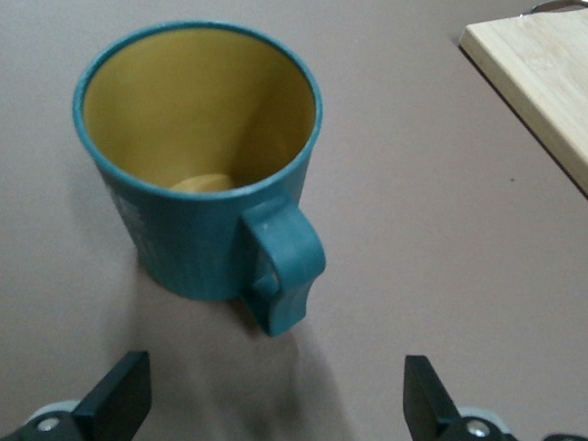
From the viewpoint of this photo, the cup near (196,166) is 0.232 m away.
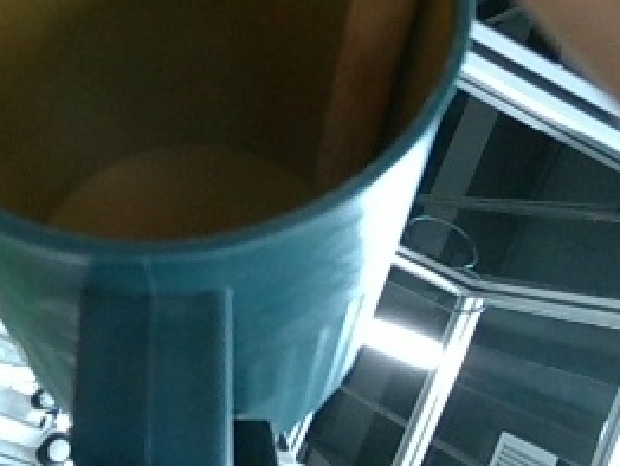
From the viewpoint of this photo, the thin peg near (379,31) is 0.128 m away.
